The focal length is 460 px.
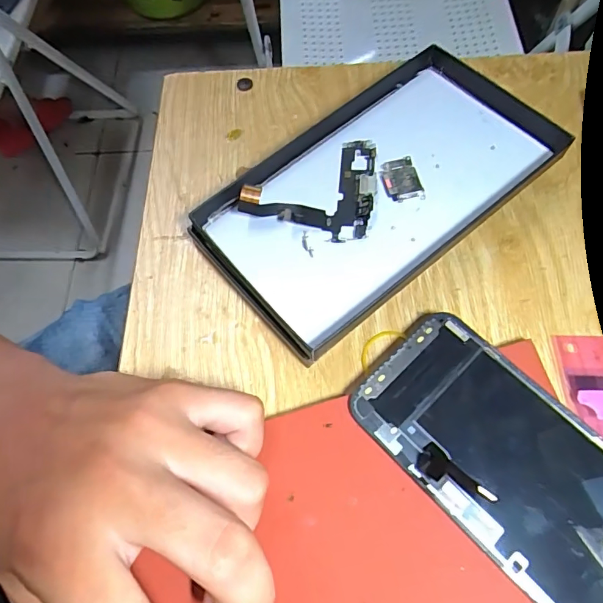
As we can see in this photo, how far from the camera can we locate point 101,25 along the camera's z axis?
4.022 ft

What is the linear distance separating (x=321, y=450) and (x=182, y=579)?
0.074 m

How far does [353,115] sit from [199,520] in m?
0.218

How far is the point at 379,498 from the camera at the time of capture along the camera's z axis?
0.625 ft

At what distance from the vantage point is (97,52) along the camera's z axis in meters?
1.282

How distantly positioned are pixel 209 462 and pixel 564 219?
0.219 meters

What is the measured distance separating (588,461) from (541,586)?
52mm

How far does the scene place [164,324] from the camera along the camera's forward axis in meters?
0.237

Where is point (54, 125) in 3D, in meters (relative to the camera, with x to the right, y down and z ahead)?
(-0.696, -0.495, 1.296)

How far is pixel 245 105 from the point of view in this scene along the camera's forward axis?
0.296m

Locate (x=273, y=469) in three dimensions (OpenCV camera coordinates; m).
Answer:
(-0.012, 0.072, 0.198)

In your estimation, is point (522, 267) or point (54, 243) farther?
point (54, 243)

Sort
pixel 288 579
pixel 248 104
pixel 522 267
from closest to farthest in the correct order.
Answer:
pixel 288 579 → pixel 522 267 → pixel 248 104

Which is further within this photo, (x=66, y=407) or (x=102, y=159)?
(x=102, y=159)

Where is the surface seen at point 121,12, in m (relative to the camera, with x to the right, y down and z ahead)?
(-0.488, -0.784, 1.251)

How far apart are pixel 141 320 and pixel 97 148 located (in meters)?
1.227

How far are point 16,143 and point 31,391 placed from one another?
128.1 centimetres

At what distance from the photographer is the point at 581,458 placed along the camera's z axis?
0.623 feet

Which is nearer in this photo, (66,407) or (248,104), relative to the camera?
(66,407)

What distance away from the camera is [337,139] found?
0.842 ft

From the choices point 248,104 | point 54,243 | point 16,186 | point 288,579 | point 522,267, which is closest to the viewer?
point 288,579

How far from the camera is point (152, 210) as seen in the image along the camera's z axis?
0.871ft

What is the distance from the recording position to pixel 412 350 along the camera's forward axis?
21.2cm
